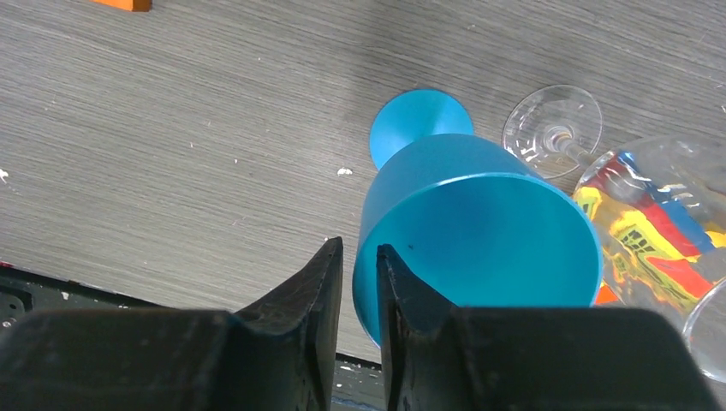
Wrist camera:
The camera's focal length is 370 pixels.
What's the spacing between the jaw tips and the blue cup seen at [487, 231], in centimeters? 7.0
